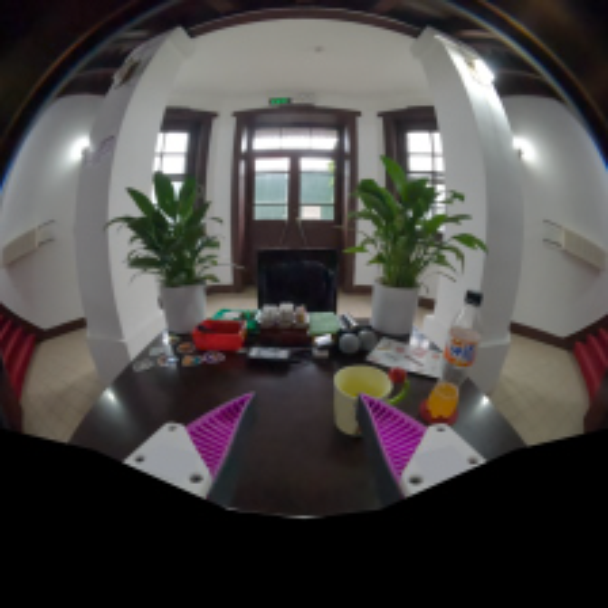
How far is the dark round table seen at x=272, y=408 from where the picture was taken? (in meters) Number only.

0.422

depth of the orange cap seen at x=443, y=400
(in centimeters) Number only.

34.5

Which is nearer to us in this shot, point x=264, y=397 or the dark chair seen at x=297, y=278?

point x=264, y=397

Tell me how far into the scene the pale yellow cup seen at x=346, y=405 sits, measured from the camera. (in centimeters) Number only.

32.8

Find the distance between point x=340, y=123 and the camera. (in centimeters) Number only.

308.3

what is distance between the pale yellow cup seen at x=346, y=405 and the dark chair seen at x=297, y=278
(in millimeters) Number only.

892

